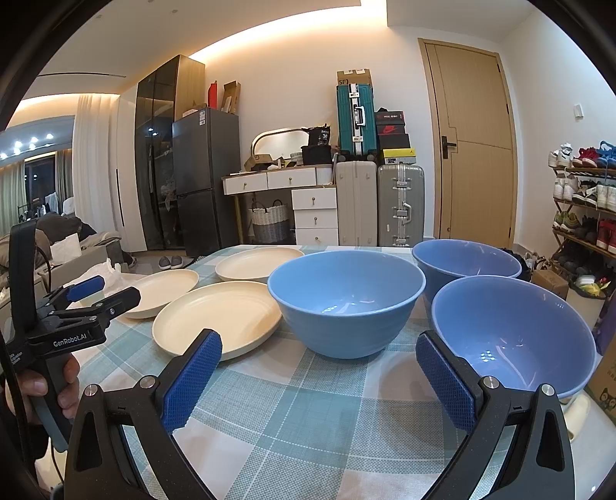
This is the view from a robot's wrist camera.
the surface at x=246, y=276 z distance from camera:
52.7 cm.
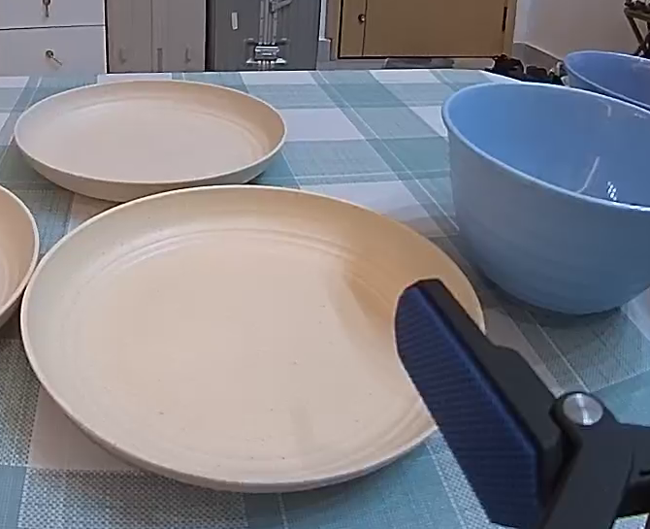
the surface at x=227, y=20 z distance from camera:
201.6 cm.
